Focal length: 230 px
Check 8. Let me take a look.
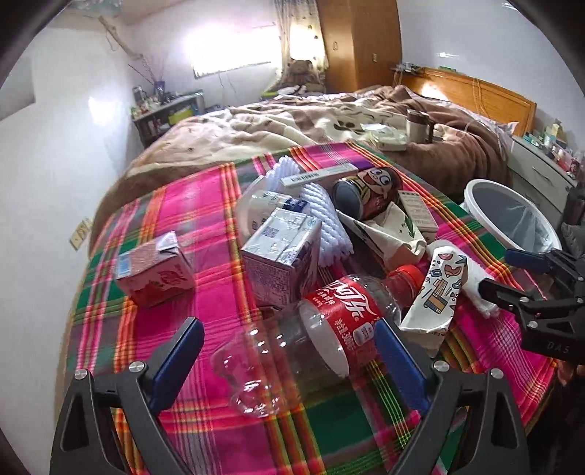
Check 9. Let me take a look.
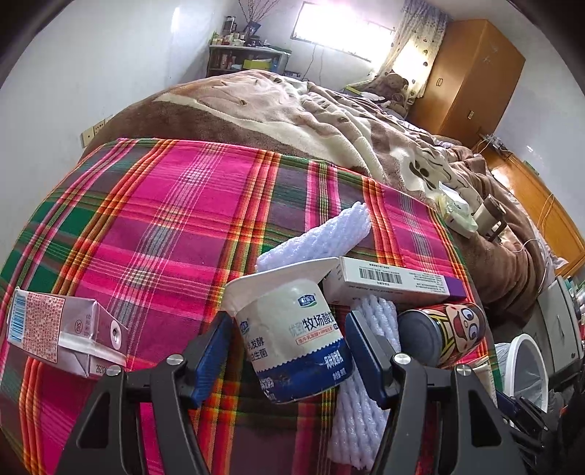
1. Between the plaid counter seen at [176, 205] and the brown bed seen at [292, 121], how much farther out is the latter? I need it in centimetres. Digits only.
35.8
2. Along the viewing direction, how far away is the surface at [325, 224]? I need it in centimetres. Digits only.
16.6
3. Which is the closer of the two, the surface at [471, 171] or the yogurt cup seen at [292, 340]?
yogurt cup seen at [292, 340]
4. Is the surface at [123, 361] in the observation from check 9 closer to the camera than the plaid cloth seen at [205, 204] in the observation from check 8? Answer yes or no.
Yes.
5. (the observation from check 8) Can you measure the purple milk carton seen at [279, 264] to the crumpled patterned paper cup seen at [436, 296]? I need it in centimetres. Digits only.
11.6
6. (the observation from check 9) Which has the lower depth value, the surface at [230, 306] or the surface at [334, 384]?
surface at [334, 384]
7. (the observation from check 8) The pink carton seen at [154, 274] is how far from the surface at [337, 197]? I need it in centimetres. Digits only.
20.8
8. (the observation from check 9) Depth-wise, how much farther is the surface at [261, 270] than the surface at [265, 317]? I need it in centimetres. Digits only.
4.8
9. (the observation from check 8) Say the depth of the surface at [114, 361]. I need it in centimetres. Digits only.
15.3
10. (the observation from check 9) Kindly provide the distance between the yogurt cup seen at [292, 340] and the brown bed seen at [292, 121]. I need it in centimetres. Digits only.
60.5
